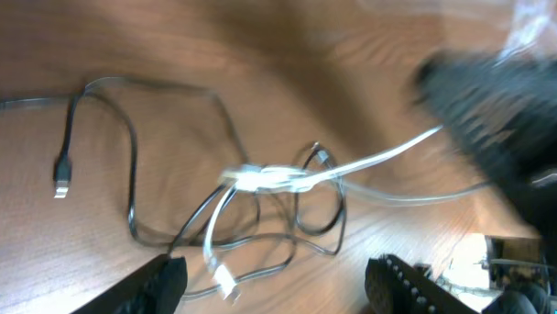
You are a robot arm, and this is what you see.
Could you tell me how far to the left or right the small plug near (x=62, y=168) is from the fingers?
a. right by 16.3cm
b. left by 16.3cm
b

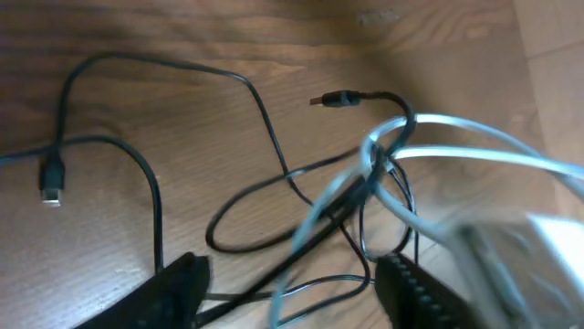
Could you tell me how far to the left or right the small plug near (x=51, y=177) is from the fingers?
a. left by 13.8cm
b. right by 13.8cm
a

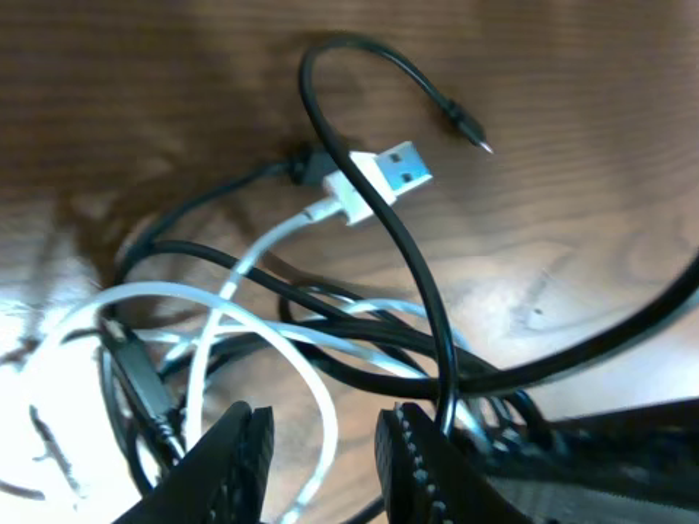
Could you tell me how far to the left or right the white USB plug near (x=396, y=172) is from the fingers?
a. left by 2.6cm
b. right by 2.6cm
b

